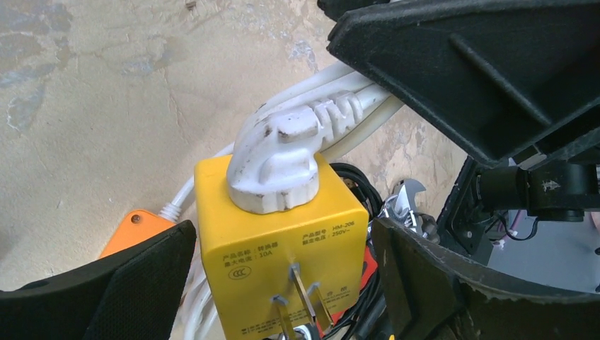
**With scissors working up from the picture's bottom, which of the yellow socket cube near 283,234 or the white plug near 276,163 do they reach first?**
The yellow socket cube

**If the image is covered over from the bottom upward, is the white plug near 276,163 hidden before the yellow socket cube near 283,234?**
No

